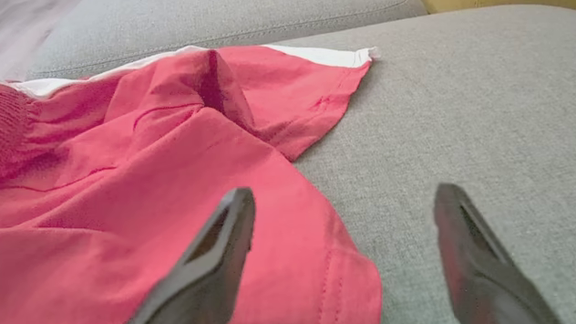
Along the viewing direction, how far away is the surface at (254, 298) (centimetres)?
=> Around 14.2 cm.
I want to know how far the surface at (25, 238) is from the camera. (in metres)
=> Around 0.180 m.
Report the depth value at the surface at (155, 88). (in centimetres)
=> Around 23.8 cm.
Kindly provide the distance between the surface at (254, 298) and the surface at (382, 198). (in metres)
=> Around 0.095 m.
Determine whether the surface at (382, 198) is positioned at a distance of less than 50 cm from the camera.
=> Yes.
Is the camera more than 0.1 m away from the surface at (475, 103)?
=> Yes.
